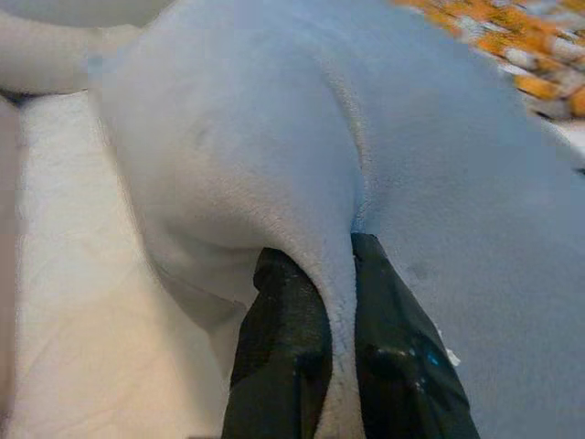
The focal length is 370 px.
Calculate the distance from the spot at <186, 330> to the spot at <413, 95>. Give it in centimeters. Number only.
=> 31.0
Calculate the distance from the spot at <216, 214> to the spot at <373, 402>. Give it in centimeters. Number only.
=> 4.8
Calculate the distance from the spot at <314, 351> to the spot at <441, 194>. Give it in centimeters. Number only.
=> 7.6
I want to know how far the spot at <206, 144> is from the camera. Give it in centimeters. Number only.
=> 8.9
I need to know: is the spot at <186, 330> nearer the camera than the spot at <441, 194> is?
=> no
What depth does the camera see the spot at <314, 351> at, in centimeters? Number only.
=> 5.8
